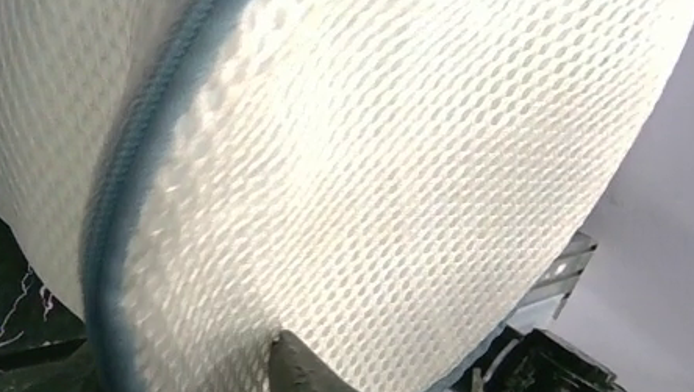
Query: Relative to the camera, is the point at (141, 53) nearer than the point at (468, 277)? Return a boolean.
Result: True
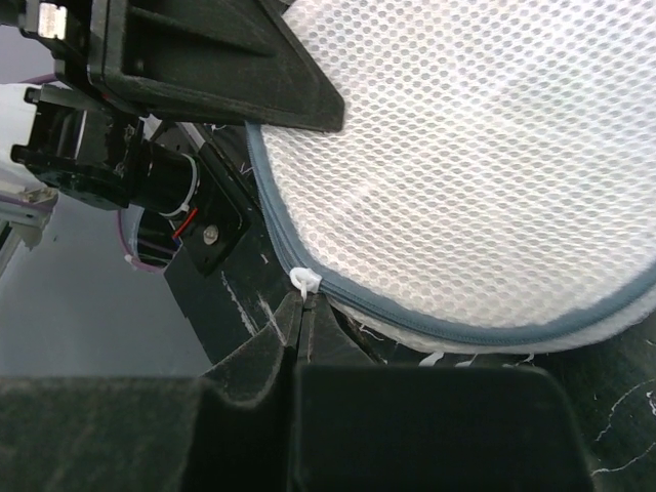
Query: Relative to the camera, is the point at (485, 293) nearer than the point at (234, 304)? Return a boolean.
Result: True
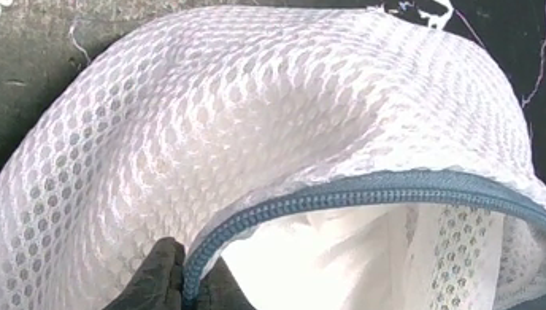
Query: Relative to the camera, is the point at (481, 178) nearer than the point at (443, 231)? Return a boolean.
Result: True
